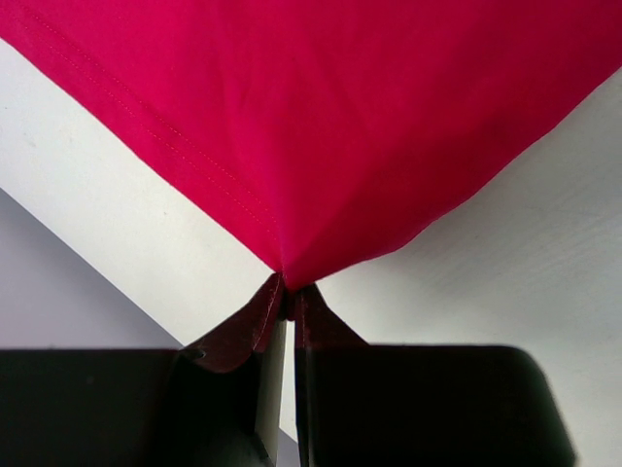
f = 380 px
Of the spot at pixel (207, 188) and the spot at pixel (498, 388), the one in front from the camera's view is the spot at pixel (498, 388).
Of the spot at pixel (232, 22) and the spot at pixel (601, 405), the one farther from the camera is the spot at pixel (601, 405).
The spot at pixel (467, 32) is at a depth of 3.1 inches.
The spot at pixel (553, 297) has a depth from the camera of 4.9 inches.
From the lens, the spot at pixel (258, 86) is about 4.4 inches away.
Straight-line distance, the spot at pixel (232, 22) to the spot at pixel (258, 86): 0.7 inches.
